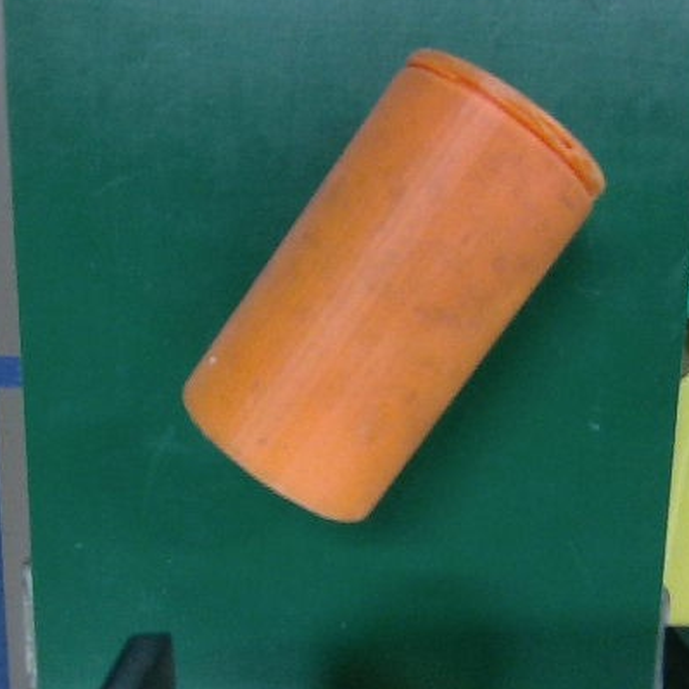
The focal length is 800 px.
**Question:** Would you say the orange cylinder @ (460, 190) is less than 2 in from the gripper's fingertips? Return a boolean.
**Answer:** false

